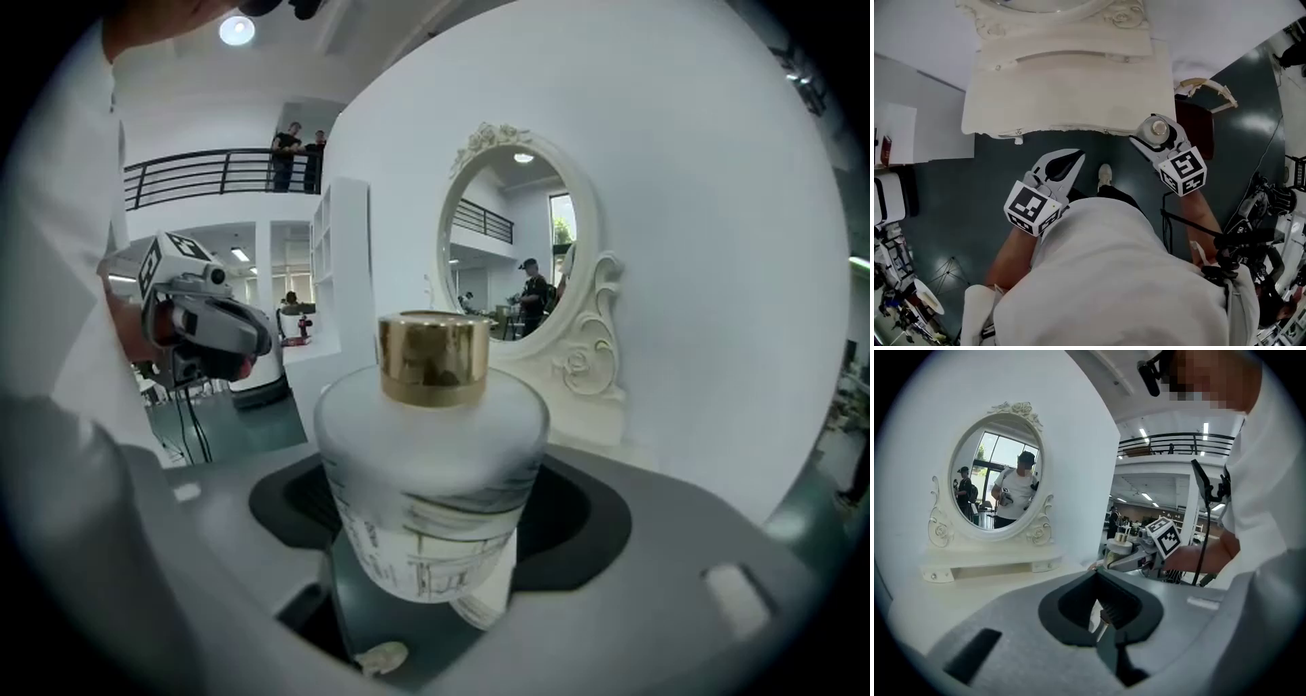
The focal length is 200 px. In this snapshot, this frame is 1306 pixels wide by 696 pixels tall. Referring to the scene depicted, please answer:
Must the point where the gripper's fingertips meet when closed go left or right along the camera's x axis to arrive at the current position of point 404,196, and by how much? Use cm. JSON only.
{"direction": "left", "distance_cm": 14.7}

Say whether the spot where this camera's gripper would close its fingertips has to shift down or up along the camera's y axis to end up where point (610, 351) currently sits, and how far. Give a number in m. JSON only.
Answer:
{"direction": "up", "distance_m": 0.040}

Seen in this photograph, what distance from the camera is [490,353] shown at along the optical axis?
600 mm

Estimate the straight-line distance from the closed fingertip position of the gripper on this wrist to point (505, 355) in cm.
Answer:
49.9

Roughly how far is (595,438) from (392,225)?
1.194 metres

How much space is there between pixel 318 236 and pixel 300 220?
1.734 metres

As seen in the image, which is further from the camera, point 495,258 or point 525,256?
point 495,258

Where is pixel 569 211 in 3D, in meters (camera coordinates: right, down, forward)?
(0.308, -0.313, 0.380)

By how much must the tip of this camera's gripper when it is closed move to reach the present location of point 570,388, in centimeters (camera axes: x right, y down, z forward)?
(32.5, 4.9, 32.8)

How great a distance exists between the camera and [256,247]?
221.5 cm

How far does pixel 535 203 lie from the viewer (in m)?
0.448

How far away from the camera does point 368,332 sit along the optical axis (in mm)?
1411

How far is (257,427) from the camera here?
1.614 metres

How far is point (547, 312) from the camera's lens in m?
0.483

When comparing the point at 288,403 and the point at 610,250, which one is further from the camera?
the point at 288,403

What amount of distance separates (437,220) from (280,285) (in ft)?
11.418

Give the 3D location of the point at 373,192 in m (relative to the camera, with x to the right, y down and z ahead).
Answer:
(-0.418, -1.007, 1.136)

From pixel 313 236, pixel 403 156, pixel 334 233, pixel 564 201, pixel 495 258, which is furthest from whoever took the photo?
pixel 313 236

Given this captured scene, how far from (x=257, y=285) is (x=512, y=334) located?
342.4 centimetres

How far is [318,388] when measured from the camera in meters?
1.229

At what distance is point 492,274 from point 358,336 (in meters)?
1.055

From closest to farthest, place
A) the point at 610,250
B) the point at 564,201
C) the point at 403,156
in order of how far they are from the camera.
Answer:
the point at 610,250 < the point at 564,201 < the point at 403,156

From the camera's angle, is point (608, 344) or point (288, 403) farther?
point (288, 403)

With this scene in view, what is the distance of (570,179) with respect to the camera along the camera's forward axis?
33.8 cm

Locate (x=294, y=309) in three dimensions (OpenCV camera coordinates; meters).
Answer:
(-1.699, -0.431, 2.148)

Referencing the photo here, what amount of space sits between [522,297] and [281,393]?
2758 mm

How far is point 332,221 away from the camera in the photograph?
1099mm
